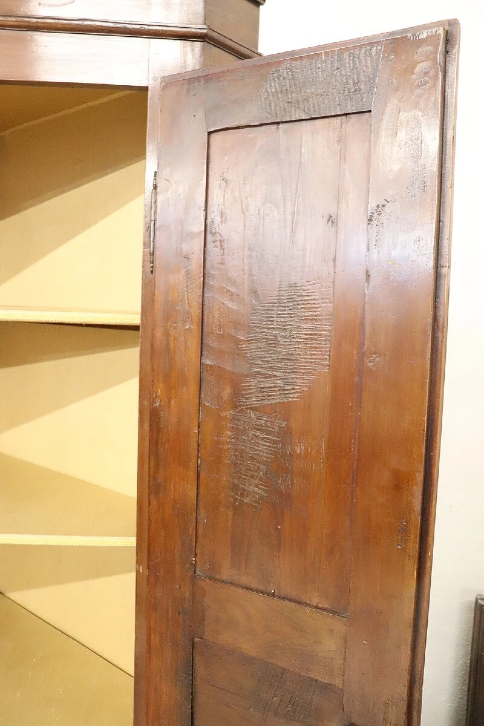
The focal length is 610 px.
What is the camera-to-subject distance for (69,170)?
5.63ft

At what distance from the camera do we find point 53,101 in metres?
1.54

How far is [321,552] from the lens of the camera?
1.01 meters

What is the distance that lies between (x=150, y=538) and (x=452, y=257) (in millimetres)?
897

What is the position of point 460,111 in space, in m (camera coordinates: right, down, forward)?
(0.48, -0.55, 1.36)

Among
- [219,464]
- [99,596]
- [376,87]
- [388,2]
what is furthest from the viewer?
[99,596]

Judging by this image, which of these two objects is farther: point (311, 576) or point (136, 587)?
point (136, 587)

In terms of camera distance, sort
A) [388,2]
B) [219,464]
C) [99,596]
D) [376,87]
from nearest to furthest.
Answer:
[376,87], [219,464], [388,2], [99,596]

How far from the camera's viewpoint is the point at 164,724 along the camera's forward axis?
3.86ft

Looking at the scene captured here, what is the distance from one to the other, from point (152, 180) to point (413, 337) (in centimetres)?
56

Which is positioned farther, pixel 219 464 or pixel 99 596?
pixel 99 596

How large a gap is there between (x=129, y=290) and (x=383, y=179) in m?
0.85

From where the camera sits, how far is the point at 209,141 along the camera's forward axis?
107 cm

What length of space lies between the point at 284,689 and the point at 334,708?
90mm

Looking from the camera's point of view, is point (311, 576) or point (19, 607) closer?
point (311, 576)

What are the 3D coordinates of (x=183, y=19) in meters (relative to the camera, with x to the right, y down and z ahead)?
(-0.11, -0.63, 1.13)

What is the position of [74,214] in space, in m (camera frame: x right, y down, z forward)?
(-0.47, -0.41, 1.71)

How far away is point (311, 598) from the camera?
40.3 inches

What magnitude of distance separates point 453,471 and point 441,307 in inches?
26.9

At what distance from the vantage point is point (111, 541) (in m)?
1.30

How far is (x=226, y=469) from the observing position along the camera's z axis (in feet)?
3.58

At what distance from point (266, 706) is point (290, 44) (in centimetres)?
133

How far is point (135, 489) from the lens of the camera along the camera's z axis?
162 cm
